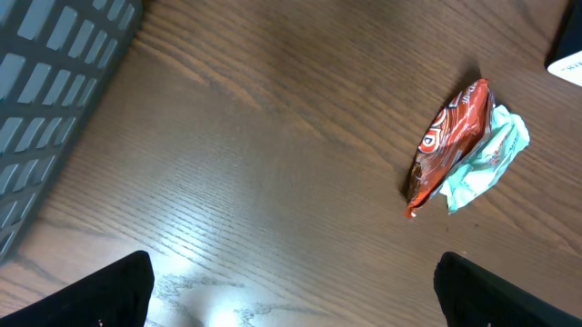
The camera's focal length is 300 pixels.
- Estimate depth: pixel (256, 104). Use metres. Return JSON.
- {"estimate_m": 0.310}
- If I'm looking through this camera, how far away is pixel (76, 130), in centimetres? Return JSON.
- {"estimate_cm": 28.4}
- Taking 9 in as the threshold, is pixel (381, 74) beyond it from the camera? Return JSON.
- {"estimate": true}
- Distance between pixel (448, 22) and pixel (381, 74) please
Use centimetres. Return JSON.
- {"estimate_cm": 9.8}
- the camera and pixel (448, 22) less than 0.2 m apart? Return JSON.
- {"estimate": false}
